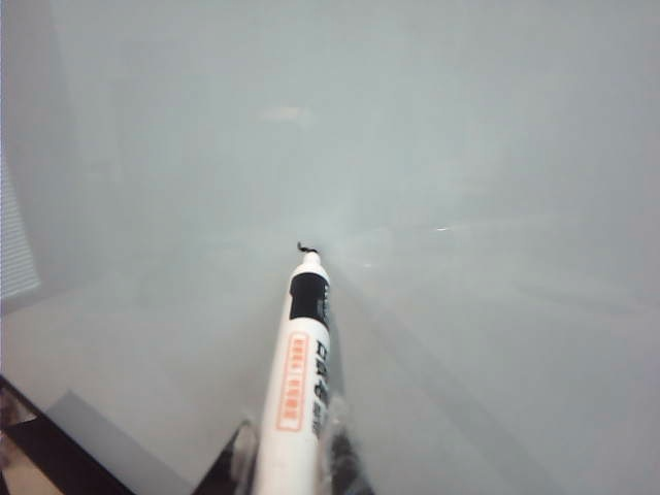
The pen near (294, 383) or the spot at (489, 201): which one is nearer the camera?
The pen near (294, 383)

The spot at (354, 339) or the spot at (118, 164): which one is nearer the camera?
The spot at (354, 339)

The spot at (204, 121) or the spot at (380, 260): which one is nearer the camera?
The spot at (380, 260)

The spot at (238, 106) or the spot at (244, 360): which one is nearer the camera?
The spot at (238, 106)

